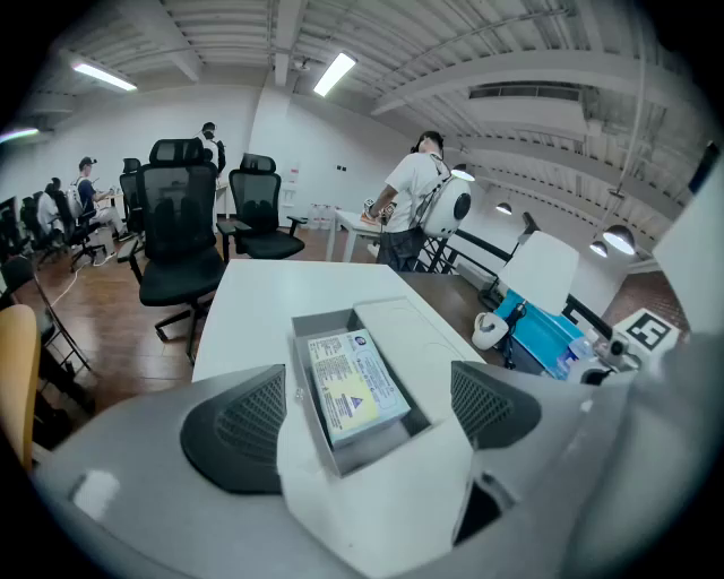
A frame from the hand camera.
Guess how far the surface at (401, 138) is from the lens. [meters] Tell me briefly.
3.09 m.
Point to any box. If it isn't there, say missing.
(302, 329)
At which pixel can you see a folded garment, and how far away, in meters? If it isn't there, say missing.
missing
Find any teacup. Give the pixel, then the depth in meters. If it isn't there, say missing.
missing
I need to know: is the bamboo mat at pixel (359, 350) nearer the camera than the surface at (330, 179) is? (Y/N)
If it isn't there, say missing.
missing
